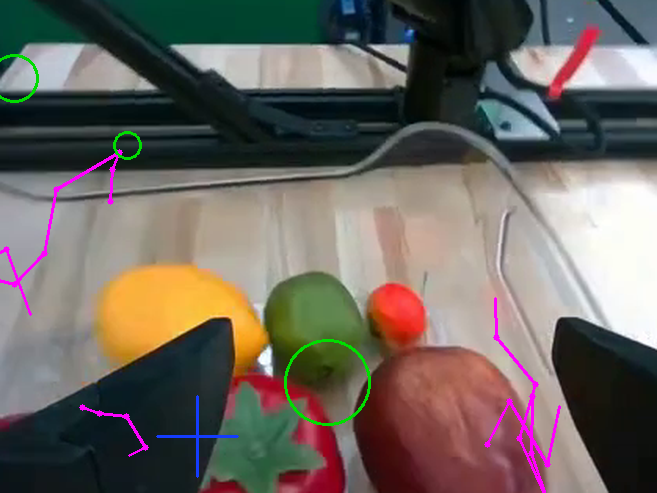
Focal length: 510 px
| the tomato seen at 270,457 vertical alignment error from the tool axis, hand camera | Down 6.1 centimetres. |
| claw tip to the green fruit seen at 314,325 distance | 12.1 centimetres. |
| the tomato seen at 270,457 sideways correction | Left 3.8 centimetres. |
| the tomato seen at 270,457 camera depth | 16.2 centimetres. |
